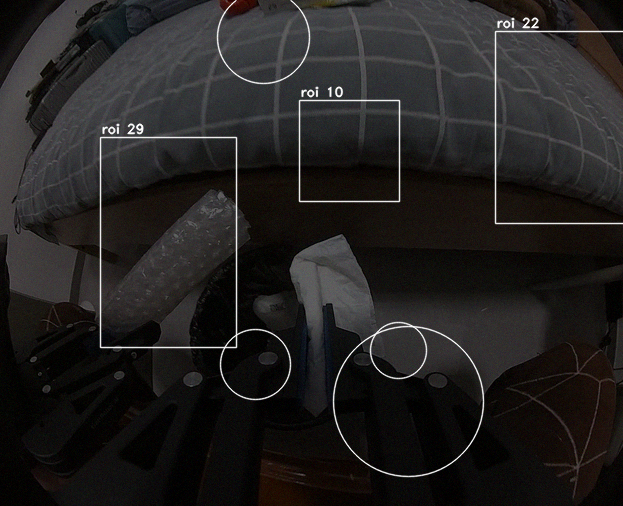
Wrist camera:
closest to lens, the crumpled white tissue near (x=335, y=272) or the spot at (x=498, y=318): the crumpled white tissue near (x=335, y=272)
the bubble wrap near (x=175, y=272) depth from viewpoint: 5 in
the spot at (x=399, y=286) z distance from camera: 22 in
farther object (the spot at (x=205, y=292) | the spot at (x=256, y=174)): the spot at (x=205, y=292)
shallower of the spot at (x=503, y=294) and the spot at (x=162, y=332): the spot at (x=503, y=294)
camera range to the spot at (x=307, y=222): 11 in
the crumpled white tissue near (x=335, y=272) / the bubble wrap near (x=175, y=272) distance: 4 in
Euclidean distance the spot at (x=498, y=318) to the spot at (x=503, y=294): 3 in
